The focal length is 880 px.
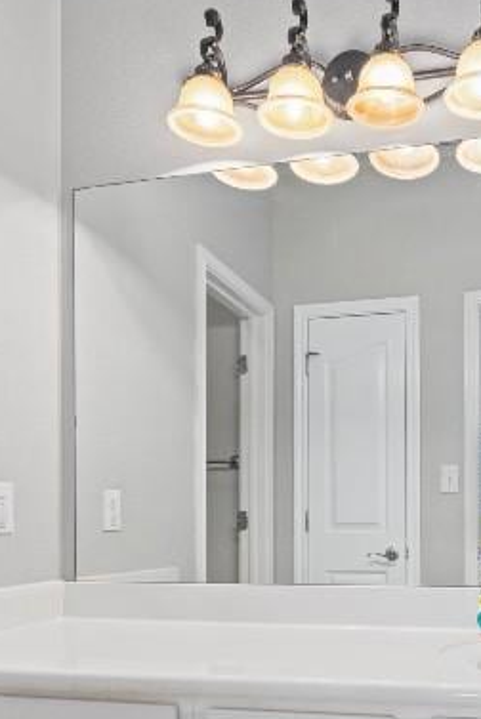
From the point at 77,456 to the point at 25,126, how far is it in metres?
0.80

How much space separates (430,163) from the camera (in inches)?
79.7

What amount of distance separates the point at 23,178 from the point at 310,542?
3.61 feet

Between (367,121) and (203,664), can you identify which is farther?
(367,121)

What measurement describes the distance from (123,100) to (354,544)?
4.10ft

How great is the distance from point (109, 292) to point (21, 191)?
30 centimetres

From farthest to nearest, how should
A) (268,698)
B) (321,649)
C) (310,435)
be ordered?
(310,435)
(321,649)
(268,698)

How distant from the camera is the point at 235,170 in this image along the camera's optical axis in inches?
85.9

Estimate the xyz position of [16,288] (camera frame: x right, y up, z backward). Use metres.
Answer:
(-0.52, 0.16, -2.16)

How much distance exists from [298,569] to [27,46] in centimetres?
141

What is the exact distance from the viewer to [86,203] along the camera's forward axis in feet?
7.70

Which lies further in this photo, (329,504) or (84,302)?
(84,302)

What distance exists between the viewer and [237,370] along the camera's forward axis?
2112mm

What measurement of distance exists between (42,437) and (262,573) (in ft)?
2.11

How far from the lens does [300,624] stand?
194 centimetres

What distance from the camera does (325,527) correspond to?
1.96m

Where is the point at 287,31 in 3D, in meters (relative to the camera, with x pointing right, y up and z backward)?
(0.12, 0.76, -2.19)

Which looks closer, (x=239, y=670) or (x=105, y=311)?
(x=239, y=670)

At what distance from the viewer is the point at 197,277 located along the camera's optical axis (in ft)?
7.19

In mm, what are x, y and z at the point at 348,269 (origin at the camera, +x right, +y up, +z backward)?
(250, 201, -2055)

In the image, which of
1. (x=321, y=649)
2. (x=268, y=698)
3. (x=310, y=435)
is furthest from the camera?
(x=310, y=435)

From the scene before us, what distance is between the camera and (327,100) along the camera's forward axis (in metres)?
2.12

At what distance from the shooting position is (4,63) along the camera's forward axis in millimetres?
2200
